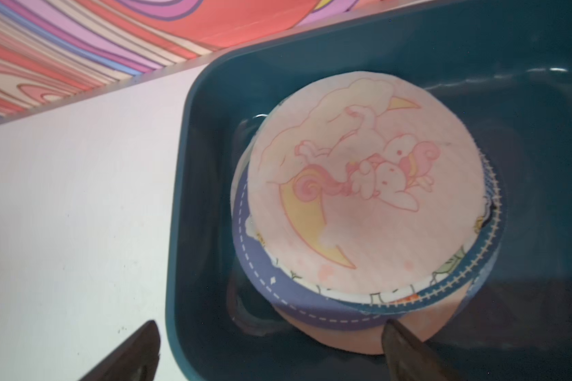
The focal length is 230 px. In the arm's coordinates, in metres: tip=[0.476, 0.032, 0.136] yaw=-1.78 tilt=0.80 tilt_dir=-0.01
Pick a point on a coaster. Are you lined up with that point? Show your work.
Coaster: pixel (366, 175)
Going straight down, the gripper lands at: (299, 308)
Offset right in the image ≈ 0.059 m
Offset up in the image ≈ 0.094 m
Image right, in the arm's axes = (cos(yaw), sin(yaw)) = (cos(-1.78), sin(-1.78)) = (-0.208, -0.978)
Image up, in the arm's axes = (-sin(yaw), cos(yaw)) = (0.978, -0.208)
Move = offset right × image right + offset up × image up = 0.059 × (-0.208, -0.978) + 0.094 × (0.978, -0.208) = (0.080, -0.077) m
Goal = tip + move = (0.476, 0.032) + (0.080, -0.077) = (0.556, -0.045) m
Distance to move = √(0.080² + (-0.077)²) = 0.111 m
Lined up (within 0.02 m)? 0.111 ≥ 0.02, so no
